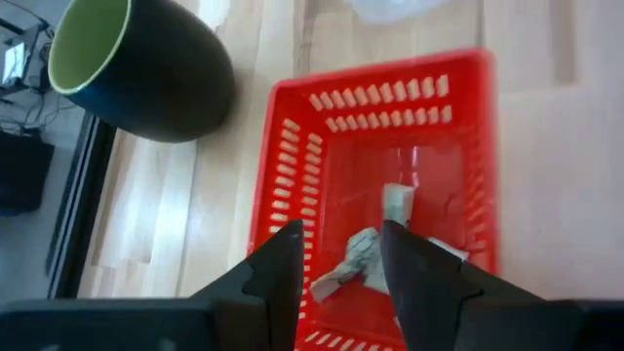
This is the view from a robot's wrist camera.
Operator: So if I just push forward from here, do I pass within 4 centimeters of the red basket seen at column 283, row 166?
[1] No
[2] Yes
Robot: 2
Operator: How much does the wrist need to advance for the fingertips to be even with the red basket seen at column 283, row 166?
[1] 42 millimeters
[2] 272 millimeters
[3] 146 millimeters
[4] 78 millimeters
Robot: 4
